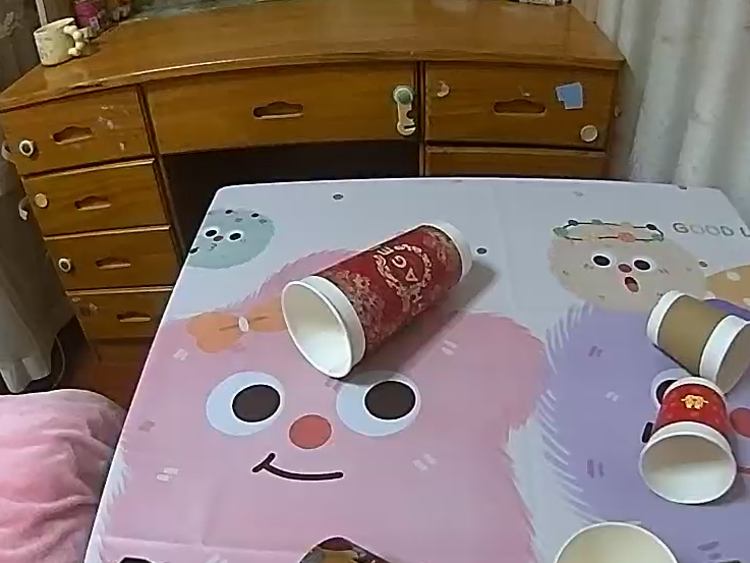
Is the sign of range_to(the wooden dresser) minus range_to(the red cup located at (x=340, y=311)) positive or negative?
Positive.
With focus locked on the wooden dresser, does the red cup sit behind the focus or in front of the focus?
In front of the focus.
